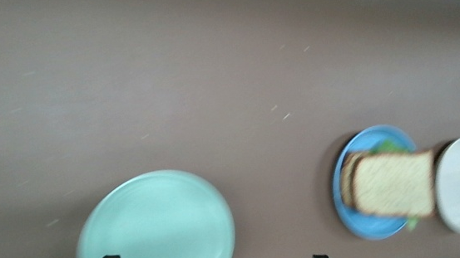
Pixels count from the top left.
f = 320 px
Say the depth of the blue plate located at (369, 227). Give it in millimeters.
roughly 580 millimeters
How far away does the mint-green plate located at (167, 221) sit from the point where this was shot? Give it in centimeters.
roughly 45.3 centimeters
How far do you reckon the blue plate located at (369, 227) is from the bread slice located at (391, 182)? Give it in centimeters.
roughly 9.3 centimeters
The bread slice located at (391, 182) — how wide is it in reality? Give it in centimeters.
roughly 13.0 centimeters
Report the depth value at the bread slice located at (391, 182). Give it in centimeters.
roughly 55.2 centimeters
